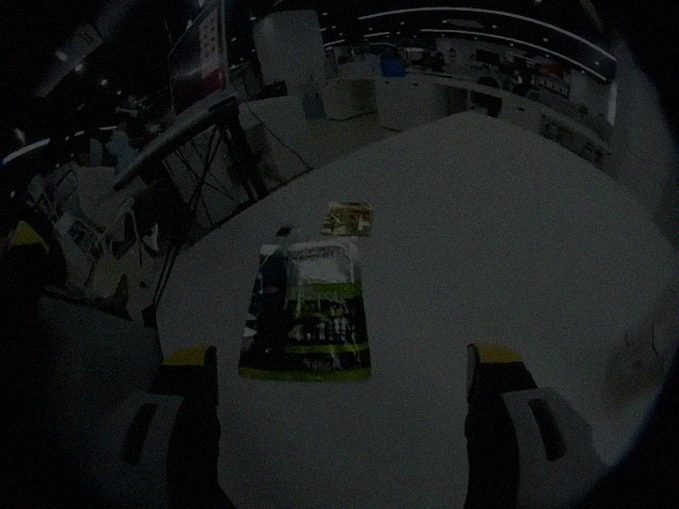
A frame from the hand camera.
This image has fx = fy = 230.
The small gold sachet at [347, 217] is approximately 2.5 inches in width.
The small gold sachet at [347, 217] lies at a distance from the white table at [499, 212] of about 8.7 inches.
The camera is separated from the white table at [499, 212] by 10.3 inches.
